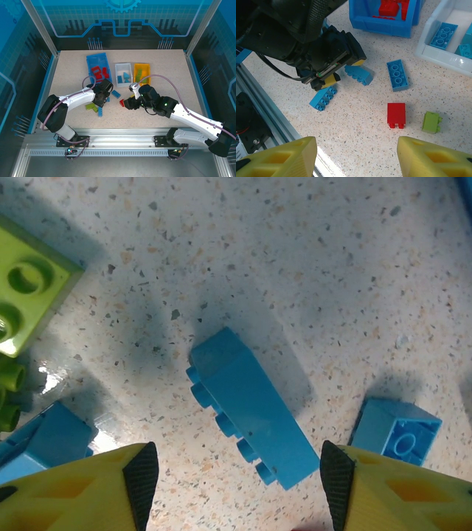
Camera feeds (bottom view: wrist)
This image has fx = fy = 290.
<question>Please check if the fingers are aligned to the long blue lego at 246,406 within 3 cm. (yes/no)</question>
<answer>Yes.</answer>
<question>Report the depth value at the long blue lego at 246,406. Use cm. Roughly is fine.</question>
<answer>10 cm.</answer>
